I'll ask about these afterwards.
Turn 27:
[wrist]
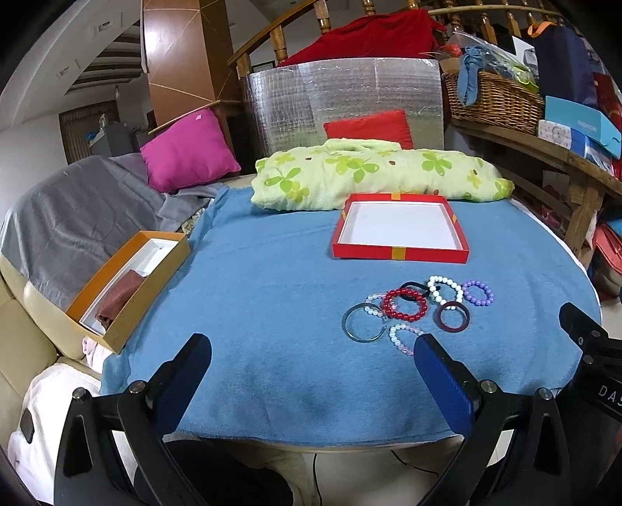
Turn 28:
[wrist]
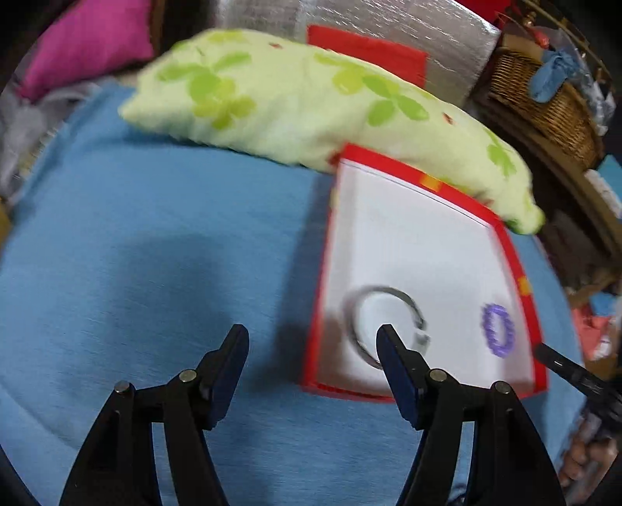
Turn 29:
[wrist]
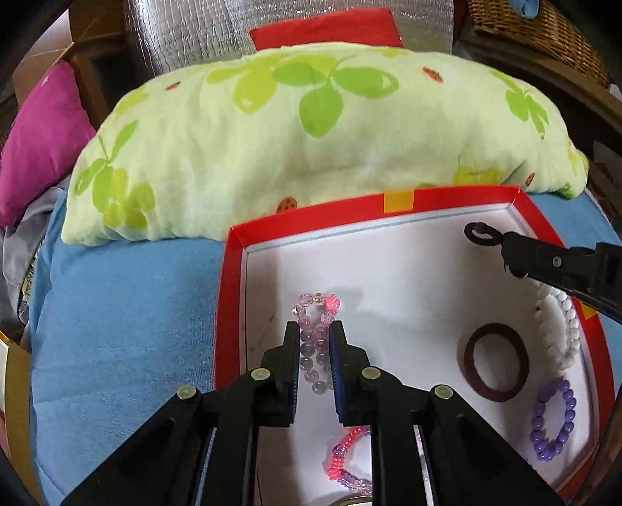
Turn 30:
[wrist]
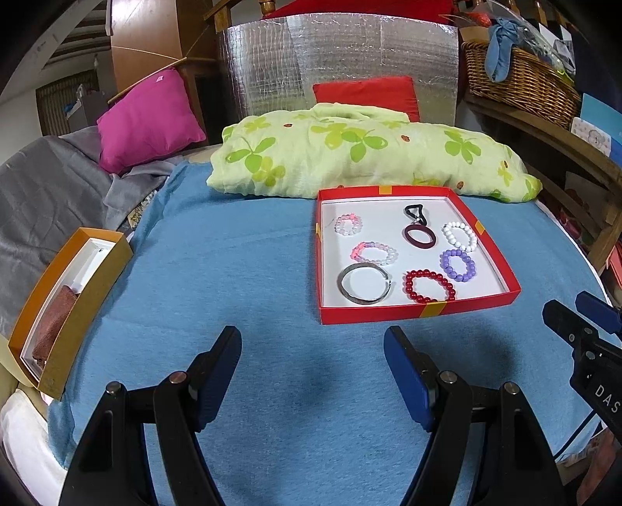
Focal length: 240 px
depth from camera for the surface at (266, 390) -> 21.4cm
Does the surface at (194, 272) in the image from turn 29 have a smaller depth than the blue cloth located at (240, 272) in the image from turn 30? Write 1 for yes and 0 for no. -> 1
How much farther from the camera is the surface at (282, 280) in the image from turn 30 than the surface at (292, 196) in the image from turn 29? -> 13.2cm
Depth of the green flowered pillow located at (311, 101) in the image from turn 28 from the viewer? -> 21.3cm
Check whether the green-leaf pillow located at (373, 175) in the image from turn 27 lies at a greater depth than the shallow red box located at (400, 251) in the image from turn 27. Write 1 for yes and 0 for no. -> 1
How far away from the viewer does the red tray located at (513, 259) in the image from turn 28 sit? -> 24.3cm
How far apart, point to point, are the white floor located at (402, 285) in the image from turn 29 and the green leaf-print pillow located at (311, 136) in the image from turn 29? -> 11.9cm
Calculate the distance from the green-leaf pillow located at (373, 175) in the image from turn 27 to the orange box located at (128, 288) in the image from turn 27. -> 68.0cm
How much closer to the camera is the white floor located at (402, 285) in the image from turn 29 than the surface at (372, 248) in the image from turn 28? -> 5.8cm
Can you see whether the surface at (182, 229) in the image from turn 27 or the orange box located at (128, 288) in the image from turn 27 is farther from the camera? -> the surface at (182, 229) in the image from turn 27
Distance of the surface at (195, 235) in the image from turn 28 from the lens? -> 17.6cm
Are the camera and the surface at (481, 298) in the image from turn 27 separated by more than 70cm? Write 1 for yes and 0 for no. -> 0
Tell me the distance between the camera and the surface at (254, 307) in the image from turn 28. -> 15.5cm
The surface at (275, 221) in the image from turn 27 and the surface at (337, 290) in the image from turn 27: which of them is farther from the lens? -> the surface at (275, 221) in the image from turn 27
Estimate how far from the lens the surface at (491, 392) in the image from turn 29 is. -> 9.3cm
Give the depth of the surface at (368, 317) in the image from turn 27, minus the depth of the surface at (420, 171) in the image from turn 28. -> 7.0cm
